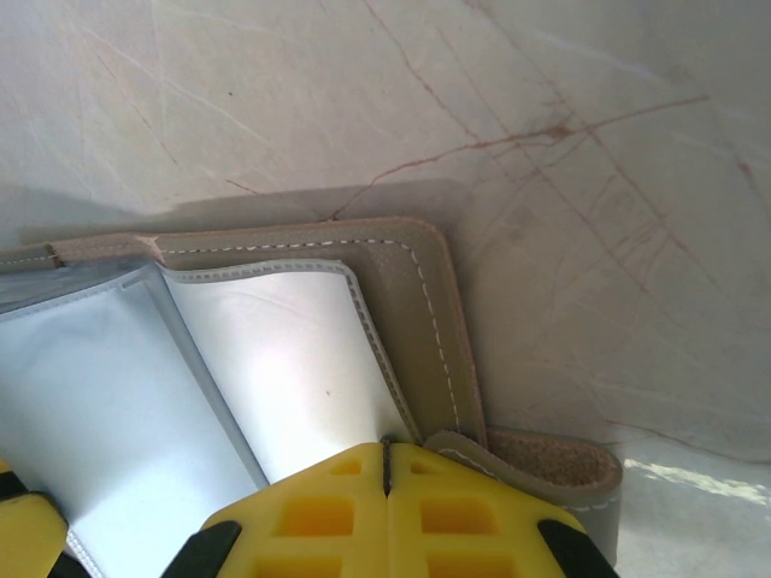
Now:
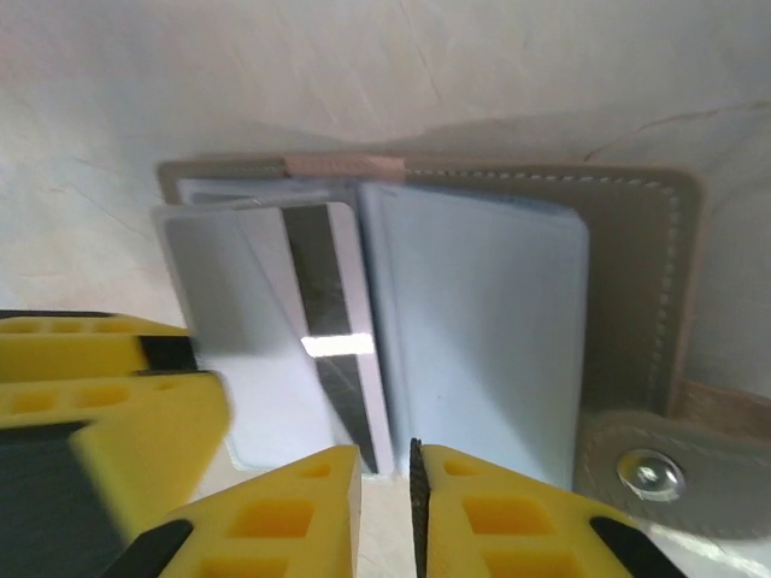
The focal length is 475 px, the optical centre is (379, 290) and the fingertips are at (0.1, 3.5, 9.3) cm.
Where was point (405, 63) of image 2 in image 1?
[129, 125]
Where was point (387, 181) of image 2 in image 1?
[157, 259]
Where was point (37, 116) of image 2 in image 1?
out of view
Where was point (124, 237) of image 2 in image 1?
out of view
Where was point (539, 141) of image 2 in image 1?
[285, 204]
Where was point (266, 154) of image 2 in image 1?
[32, 244]
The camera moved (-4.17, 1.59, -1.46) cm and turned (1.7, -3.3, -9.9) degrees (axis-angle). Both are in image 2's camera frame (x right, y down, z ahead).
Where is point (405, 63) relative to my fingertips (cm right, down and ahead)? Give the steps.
In image 1: (129, 125)
Lens distortion: small
Without the rotation = (129, 125) rotated by (-1.7, 3.3, 9.9) degrees = (195, 108)
Disparity in x = 195 - 405 = -210 px
Pixels from centre = 195 - 379 = -184 px
Depth = (focal length * move right - pixels from centre * move ahead) / disparity = (475 * (-4.17) - (-184) * (-1.46)) / (-210) = (-1980.75 - 268.64) / (-210) = -2249.39 / (-210) = 10.7 cm
Right of the camera = (x - centre x) * depth / focal length = (405 - 379) * 10.7 / 475 = 0.6 cm
Down from the camera = (y - centre y) * depth / focal length = (63 - 290) * 10.7 / 475 = -5.1 cm
From the fingertips = (right, down, depth) - fingertips = (0.6, -5.1, 10.7) - (0.1, 3.5, 9.3) = (0.5, -8.6, 1.4) cm
Between the fingers? no
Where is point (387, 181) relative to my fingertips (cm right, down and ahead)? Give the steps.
In image 1: (157, 259)
Lens distortion: small
Without the rotation = (157, 259) rotated by (-1.7, 3.3, 9.9) degrees = (197, 239)
Disparity in x = 197 - 387 = -190 px
Pixels from centre = 197 - 379 = -182 px
Depth = (focal length * move right - pixels from centre * move ahead) / disparity = (475 * (-4.17) - (-182) * (-1.46)) / (-190) = (-1980.75 - 265.72) / (-190) = -2246.47 / (-190) = 11.8 cm
Right of the camera = (x - centre x) * depth / focal length = (387 - 379) * 11.8 / 475 = 0.2 cm
Down from the camera = (y - centre y) * depth / focal length = (181 - 290) * 11.8 / 475 = -2.7 cm
From the fingertips = (right, down, depth) - fingertips = (0.2, -2.7, 11.8) - (0.1, 3.5, 9.3) = (0.1, -6.2, 2.5) cm
Between the fingers? no
